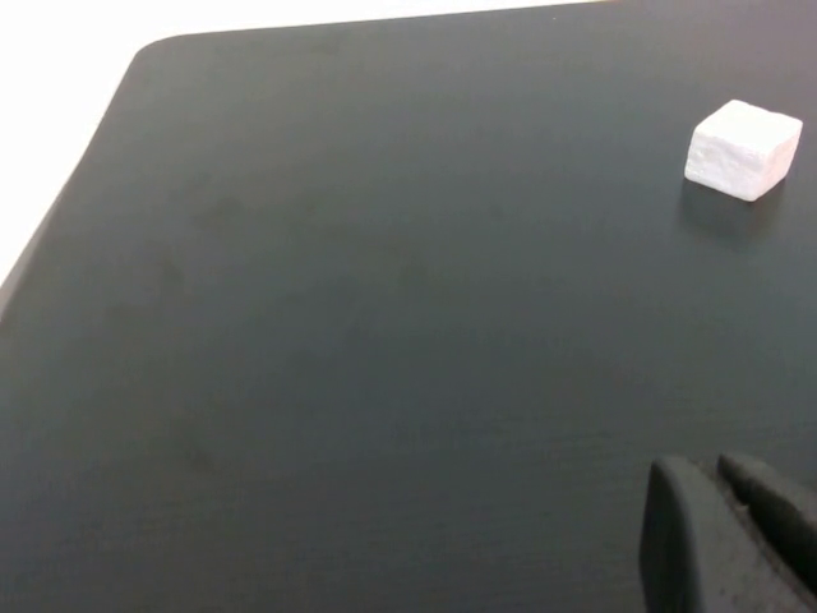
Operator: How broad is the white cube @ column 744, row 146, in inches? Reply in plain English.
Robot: 1.8 inches or so.
